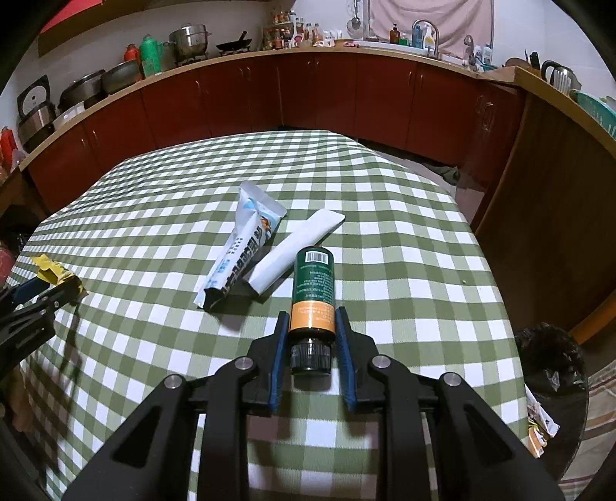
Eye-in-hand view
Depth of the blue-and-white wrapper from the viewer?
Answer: 13.2 cm.
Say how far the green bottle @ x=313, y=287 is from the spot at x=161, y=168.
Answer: 37.1 cm.
